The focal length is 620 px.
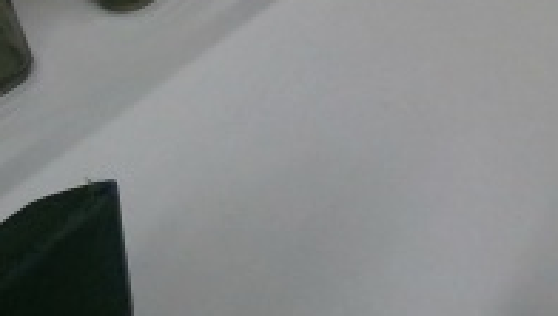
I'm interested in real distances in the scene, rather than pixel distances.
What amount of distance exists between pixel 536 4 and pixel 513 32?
2.2 centimetres

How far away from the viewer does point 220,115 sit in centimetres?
19.0

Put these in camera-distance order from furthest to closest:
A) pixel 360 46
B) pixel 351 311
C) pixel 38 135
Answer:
pixel 360 46, pixel 38 135, pixel 351 311

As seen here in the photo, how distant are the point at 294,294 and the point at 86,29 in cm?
11.8

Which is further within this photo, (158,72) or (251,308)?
(158,72)

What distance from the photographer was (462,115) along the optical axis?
0.19m

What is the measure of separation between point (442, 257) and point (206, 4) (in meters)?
0.12

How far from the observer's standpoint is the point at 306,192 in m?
0.17

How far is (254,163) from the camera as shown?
177 millimetres

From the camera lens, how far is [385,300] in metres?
0.15

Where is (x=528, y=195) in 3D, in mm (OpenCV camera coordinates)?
(72, 11, 169)

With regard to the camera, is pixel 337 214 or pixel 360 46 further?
pixel 360 46

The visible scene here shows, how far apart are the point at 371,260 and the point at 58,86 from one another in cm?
10.8

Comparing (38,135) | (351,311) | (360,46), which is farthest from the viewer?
(360,46)

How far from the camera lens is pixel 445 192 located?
6.70 inches

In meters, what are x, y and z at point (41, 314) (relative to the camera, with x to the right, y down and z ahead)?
(-0.025, 0.017, 0.071)

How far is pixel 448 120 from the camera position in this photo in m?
0.19

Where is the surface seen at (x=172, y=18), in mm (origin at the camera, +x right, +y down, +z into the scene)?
(-35, -47, 217)

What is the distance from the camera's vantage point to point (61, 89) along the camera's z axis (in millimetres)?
197

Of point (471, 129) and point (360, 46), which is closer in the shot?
point (471, 129)

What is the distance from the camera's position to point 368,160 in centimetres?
17.8

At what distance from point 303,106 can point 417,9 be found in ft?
0.21

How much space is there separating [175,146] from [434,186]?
0.244 feet
